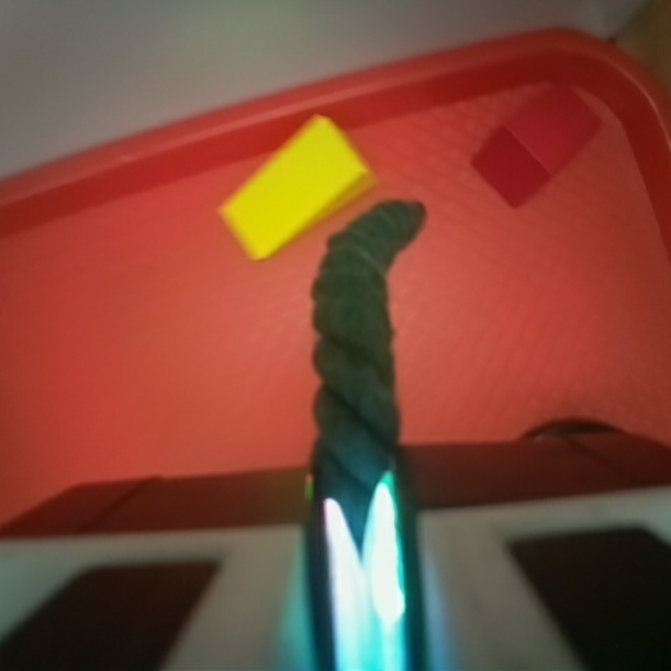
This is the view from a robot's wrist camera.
**Question:** In this image, is the small red block narrower than 2 centimeters? (yes/no)
**Answer:** No

**Question:** Please give distance of the red tray at pixel <116, 343> from the small red block at pixel <540, 140>. (Unit: cm) Leave out the unit.
**Answer:** 20.7

